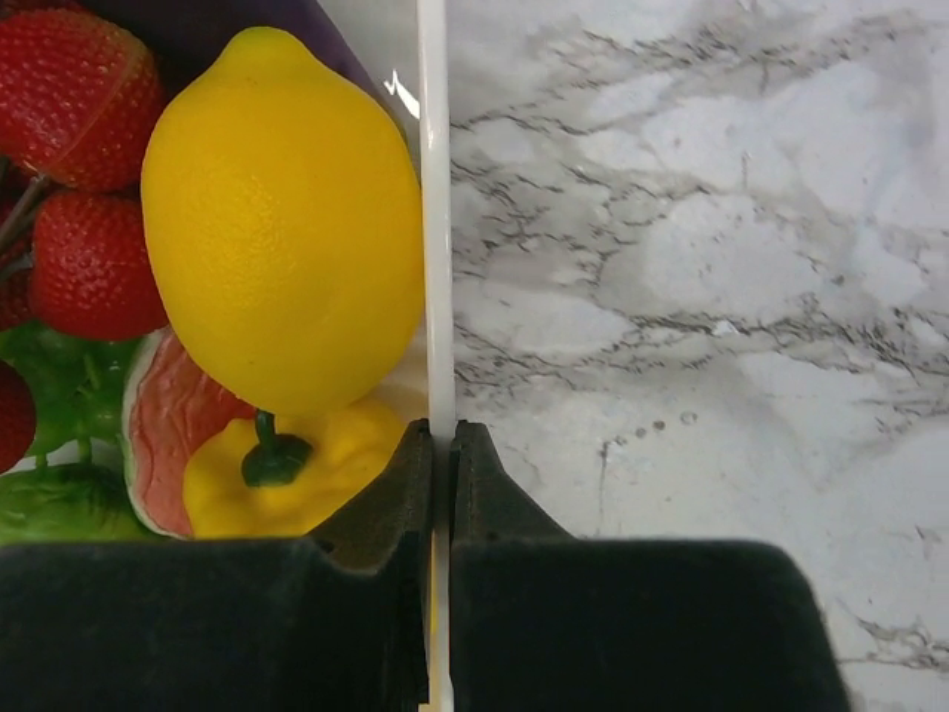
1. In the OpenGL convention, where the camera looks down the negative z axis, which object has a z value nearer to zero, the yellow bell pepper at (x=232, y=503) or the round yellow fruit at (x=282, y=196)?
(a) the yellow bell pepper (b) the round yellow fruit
(b)
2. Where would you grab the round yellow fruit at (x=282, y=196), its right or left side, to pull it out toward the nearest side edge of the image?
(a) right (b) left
(b)
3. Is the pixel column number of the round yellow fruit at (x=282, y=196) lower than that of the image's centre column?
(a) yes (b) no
(a)
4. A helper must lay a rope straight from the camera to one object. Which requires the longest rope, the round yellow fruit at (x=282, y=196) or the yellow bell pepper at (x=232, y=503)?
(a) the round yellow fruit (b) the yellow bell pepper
(b)
